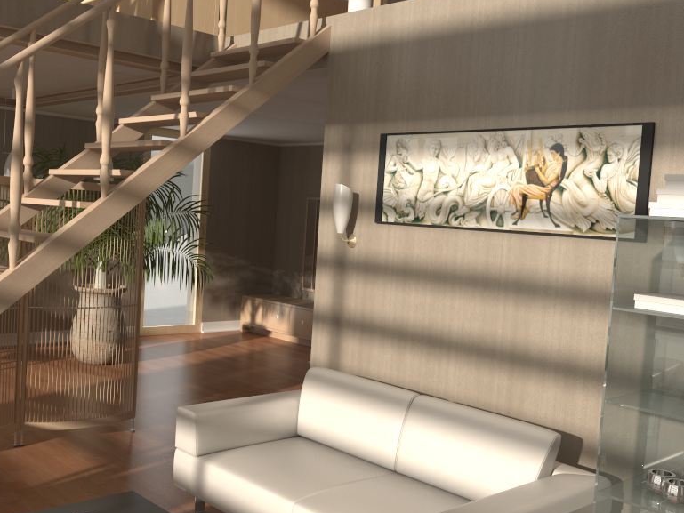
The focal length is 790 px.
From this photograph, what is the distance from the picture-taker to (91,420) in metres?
4.97

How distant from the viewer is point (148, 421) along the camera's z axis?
18.2ft

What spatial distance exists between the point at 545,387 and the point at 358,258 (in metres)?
1.34

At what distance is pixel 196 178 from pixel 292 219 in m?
1.36

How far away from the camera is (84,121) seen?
8.39 meters

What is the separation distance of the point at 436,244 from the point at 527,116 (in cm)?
80

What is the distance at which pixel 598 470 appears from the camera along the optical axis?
2.72 metres

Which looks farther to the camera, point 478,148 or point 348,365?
point 348,365

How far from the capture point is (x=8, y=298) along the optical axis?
3.47 metres

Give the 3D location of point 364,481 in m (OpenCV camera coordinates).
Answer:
(0.10, 0.97, 3.40)

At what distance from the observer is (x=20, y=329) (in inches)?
187

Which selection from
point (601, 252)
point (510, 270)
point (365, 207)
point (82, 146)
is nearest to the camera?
point (601, 252)

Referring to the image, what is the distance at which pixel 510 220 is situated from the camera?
371cm

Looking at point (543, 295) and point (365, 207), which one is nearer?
point (543, 295)

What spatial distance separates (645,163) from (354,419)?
174 cm

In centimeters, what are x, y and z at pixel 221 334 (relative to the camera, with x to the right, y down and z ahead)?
(-145, 95, 953)

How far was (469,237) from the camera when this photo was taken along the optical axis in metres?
3.90

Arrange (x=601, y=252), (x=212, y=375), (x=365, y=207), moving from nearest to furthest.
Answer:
(x=601, y=252) < (x=365, y=207) < (x=212, y=375)

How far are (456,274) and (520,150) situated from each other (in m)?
0.69

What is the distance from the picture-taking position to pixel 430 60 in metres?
4.09

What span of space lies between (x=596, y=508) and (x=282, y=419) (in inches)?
68.5

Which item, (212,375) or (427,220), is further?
(212,375)

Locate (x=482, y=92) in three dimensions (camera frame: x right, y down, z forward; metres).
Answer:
(0.68, -0.80, 3.85)
